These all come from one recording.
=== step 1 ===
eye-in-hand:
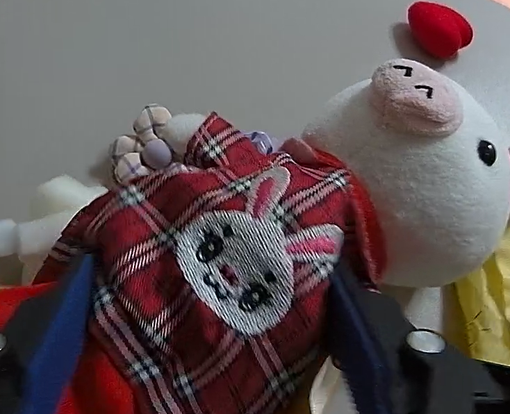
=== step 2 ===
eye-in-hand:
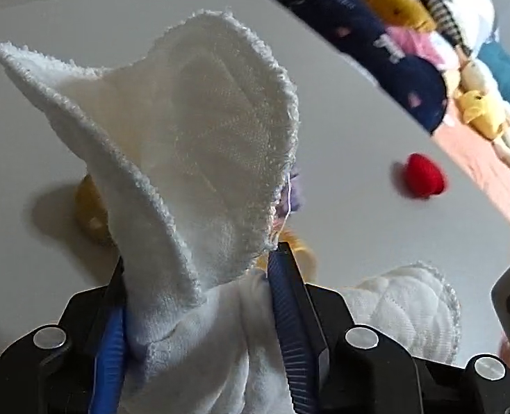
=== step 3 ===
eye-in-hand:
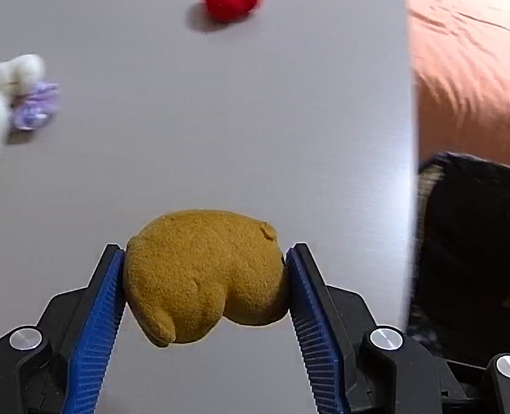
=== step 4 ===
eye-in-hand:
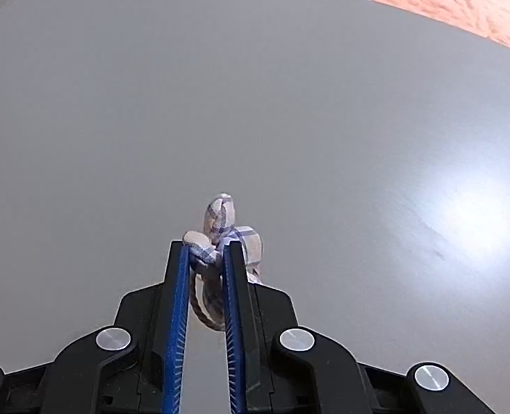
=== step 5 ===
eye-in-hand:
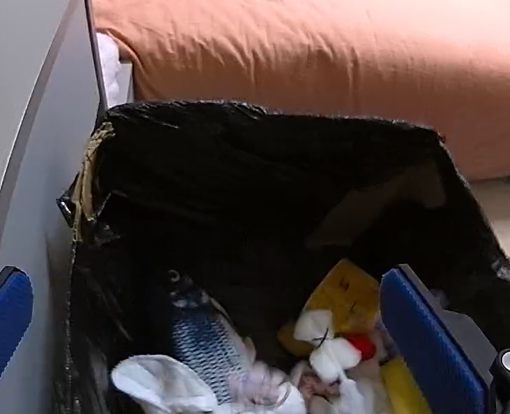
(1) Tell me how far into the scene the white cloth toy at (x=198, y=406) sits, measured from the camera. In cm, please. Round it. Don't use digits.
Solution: thirty-five centimetres
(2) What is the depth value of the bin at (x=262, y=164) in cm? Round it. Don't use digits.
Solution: thirty-seven centimetres
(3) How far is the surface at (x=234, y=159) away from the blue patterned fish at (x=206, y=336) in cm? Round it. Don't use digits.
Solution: seventeen centimetres
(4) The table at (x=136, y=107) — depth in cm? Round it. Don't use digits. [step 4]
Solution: twenty-six centimetres
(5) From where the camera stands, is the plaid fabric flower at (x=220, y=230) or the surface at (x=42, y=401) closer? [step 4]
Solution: the surface at (x=42, y=401)
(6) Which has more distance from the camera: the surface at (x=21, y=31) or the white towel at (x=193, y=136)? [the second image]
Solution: the surface at (x=21, y=31)
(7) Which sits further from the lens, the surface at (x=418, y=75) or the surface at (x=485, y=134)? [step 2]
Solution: the surface at (x=485, y=134)
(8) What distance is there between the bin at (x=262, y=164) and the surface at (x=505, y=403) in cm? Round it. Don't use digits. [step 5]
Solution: thirty-two centimetres
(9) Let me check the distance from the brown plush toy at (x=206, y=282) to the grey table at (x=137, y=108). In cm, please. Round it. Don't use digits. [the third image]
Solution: nineteen centimetres
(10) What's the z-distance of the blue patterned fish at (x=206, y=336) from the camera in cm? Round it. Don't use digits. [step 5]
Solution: forty centimetres
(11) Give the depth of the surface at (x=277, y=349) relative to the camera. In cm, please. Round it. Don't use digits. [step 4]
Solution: eight centimetres
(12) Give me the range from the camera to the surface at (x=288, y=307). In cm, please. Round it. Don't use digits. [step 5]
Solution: forty-seven centimetres
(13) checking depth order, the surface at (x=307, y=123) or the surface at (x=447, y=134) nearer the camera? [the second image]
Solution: the surface at (x=307, y=123)
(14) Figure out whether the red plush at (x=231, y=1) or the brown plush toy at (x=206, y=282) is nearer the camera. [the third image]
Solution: the brown plush toy
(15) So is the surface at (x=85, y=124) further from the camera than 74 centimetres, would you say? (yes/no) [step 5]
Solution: no
